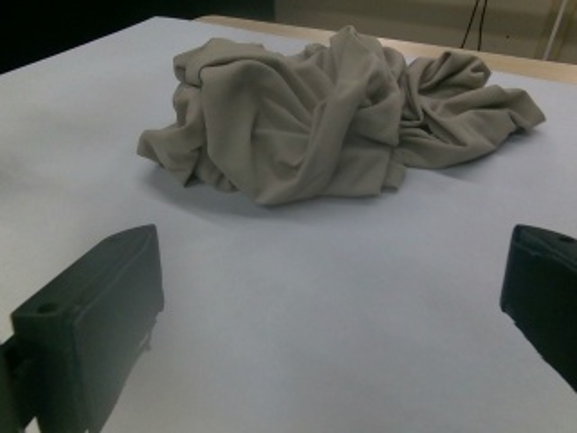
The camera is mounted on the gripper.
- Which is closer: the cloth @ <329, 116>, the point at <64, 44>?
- The cloth @ <329, 116>
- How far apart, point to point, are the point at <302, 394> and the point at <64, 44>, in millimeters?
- About 904 millimeters
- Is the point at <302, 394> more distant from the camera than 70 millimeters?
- Yes
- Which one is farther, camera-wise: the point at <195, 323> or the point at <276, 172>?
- The point at <276, 172>
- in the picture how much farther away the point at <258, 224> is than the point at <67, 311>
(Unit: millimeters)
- About 166 millimeters
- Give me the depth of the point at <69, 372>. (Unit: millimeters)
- About 61 millimeters
